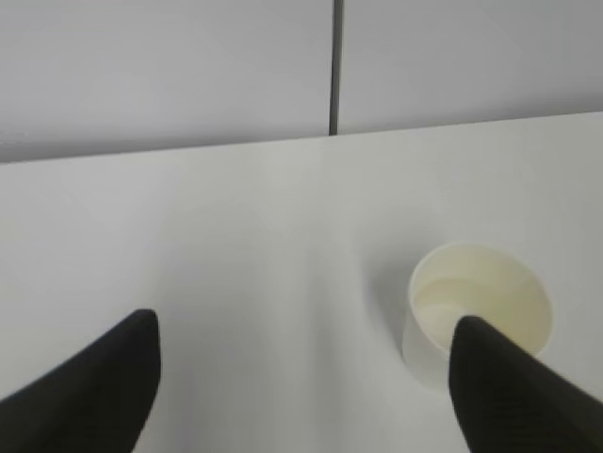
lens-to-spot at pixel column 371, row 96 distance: 42.1cm
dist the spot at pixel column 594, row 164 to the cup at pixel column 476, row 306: 20.2cm
